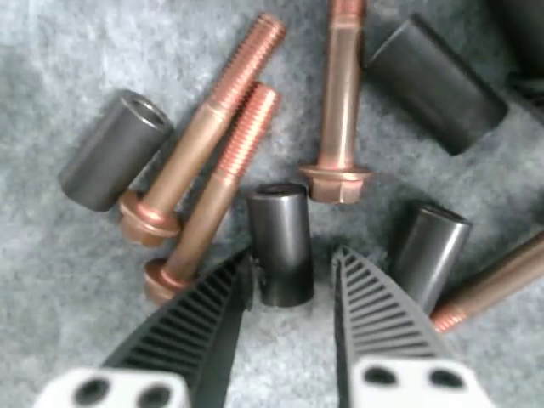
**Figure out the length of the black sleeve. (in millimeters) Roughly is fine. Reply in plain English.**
Estimated 39 millimetres.

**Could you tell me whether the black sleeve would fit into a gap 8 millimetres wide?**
no

